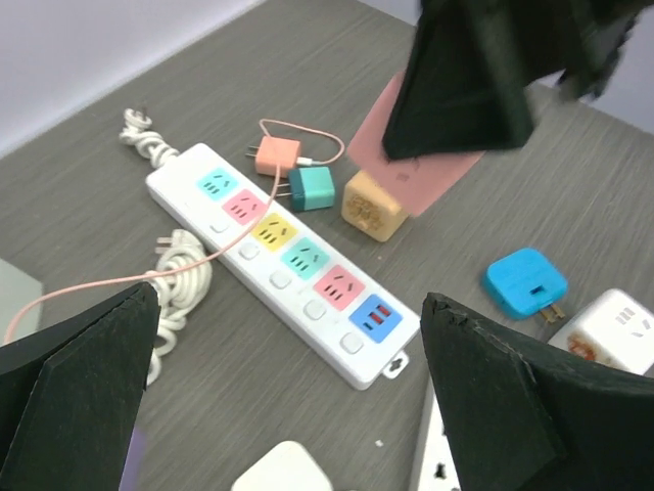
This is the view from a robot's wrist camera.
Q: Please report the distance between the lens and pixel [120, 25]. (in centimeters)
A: 54.5
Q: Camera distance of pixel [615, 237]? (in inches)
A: 18.9
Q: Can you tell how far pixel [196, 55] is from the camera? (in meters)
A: 0.609
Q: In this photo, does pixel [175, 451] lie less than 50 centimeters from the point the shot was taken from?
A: Yes.
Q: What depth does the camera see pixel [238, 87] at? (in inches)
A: 22.7
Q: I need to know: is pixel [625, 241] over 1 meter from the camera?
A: No.
